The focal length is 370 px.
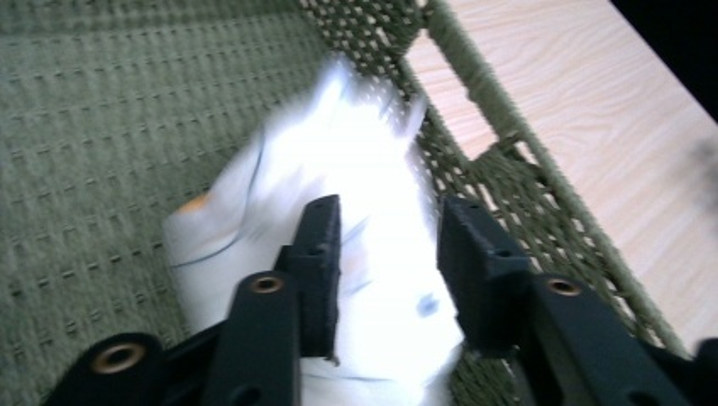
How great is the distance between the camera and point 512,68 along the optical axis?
39.8cm

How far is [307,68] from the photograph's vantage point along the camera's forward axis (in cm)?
29.4

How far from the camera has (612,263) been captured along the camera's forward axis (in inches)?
6.34

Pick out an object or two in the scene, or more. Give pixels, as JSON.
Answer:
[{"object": "cloth", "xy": [356, 144]}]

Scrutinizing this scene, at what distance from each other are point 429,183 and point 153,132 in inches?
7.22

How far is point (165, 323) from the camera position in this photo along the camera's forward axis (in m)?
0.196

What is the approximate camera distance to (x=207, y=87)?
0.853ft

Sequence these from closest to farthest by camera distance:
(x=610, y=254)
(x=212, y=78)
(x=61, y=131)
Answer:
(x=610, y=254), (x=61, y=131), (x=212, y=78)

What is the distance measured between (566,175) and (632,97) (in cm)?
21.0

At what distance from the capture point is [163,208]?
0.219m

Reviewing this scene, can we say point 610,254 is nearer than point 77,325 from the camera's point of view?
Yes

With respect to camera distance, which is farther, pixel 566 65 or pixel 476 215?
pixel 566 65

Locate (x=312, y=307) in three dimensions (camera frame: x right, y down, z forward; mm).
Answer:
(-10, 21, 75)

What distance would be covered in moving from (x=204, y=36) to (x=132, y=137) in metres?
0.100

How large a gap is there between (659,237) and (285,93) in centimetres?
39.0

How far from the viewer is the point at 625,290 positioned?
0.522 ft

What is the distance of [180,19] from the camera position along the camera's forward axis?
10.84 inches

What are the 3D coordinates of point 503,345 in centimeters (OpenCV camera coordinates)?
(3.1, 3.0, 7.8)
